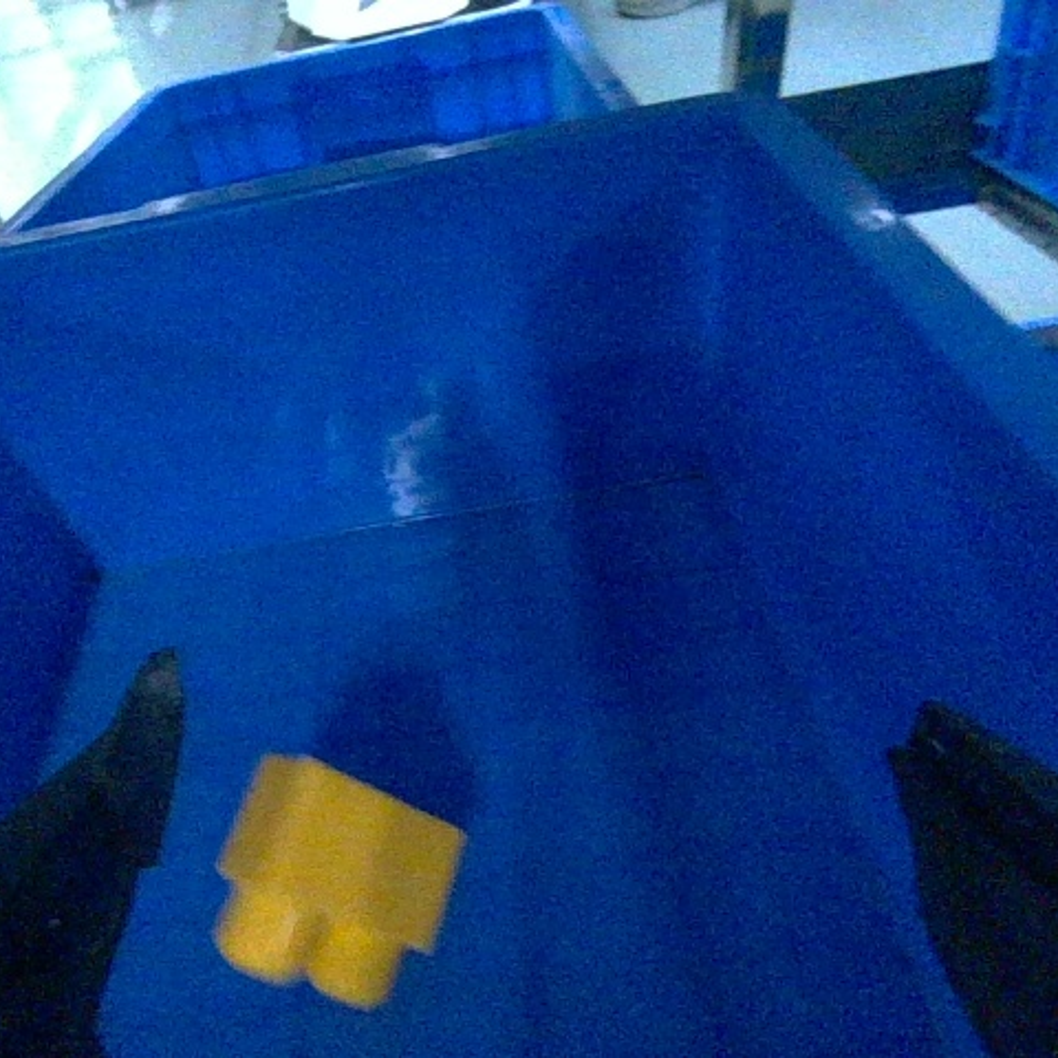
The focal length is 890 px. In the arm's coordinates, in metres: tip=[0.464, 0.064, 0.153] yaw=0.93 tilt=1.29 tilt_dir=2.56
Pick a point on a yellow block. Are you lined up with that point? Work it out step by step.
Yellow block: at (333, 878)
Spot straight below the gripper: below the picture
Error right in the picture ≈ -0.070 m
Error up in the picture ≈ 0.046 m
Picture right, in the arm's axes = (cos(yaw), sin(yaw)) = (cos(0.93), sin(0.93)) = (0.598, 0.802)
Picture up, in the arm's axes = (-sin(yaw), cos(yaw)) = (-0.802, 0.598)
Move = error right × picture right + error up × picture up = -0.070 × (0.598, 0.802) + 0.046 × (-0.802, 0.598) = (-0.079, -0.029) m
Goal = tip + move = (0.464, 0.064) + (-0.079, -0.029) = (0.385, 0.035) m
Distance to move = √((-0.079)² + (-0.029)²) = 0.084 m
Lined up (within 0.02 m)? 0.084 ≥ 0.02, so no
